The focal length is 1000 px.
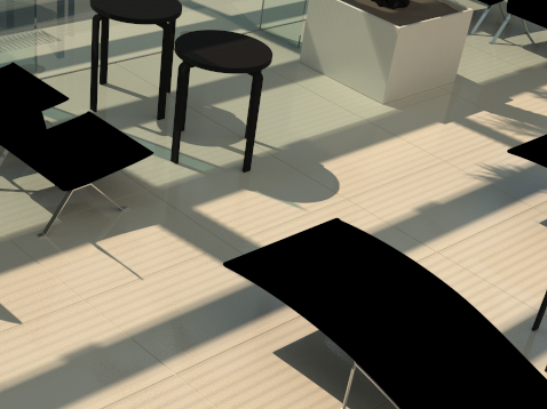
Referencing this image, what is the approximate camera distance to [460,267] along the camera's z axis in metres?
6.59

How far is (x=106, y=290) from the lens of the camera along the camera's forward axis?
229 inches

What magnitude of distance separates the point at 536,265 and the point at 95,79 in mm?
3499

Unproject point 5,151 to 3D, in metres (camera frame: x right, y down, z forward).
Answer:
(-1.76, -0.34, 6.65)

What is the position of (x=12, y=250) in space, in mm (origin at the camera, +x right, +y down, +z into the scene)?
(-1585, 277, 6039)

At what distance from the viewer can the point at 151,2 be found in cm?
779

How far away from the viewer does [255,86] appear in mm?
7026

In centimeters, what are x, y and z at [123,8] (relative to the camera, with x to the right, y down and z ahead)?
(-110, -140, 761)

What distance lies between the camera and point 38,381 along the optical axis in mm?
5017

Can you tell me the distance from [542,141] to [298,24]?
2.94m

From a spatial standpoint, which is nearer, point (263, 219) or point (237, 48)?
point (263, 219)

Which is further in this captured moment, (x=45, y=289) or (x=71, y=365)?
(x=45, y=289)

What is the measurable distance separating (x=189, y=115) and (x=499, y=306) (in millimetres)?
3029

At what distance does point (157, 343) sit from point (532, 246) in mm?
2891

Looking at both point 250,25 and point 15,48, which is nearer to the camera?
point 15,48

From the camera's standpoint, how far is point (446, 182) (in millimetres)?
7642

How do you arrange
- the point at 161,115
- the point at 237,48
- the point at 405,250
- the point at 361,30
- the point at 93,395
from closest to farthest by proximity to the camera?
1. the point at 93,395
2. the point at 405,250
3. the point at 237,48
4. the point at 161,115
5. the point at 361,30

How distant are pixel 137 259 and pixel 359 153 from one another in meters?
2.38

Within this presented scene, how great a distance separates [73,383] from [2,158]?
7.00ft

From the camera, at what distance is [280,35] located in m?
9.69

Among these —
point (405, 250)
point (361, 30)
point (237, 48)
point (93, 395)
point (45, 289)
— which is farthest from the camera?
point (361, 30)

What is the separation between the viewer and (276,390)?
523 centimetres

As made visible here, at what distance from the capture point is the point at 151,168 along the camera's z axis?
7.20 meters
